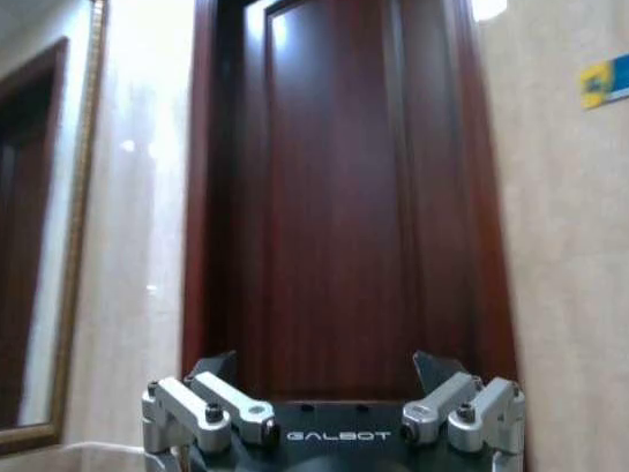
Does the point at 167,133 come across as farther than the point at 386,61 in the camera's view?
Yes

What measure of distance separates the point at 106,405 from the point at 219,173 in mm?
585

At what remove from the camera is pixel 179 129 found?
1.119m

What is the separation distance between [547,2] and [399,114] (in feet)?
1.030

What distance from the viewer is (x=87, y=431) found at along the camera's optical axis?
1036 millimetres

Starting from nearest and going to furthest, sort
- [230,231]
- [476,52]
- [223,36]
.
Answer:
1. [476,52]
2. [230,231]
3. [223,36]

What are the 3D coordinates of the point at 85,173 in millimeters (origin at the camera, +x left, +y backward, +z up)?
(757, -1226, 155)

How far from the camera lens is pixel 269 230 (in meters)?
1.035

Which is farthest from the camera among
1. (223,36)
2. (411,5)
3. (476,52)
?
(223,36)

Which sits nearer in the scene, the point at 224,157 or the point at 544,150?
the point at 544,150

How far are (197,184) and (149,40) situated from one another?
0.490m

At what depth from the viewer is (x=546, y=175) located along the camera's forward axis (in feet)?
2.082

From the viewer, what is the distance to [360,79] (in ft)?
3.233

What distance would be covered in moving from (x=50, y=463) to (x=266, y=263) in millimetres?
715

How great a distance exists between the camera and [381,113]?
3.036 feet

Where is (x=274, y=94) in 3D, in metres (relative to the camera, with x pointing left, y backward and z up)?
(0.121, -1.122, 0.318)

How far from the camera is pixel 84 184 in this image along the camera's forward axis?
3.998ft

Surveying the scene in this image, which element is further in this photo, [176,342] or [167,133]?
[167,133]

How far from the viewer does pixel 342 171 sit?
91.7 centimetres

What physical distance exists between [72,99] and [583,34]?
1.440 m

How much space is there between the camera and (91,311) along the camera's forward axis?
1.135m

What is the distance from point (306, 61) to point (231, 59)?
0.289 metres

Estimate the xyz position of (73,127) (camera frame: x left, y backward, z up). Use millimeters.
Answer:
(808, -1239, 273)
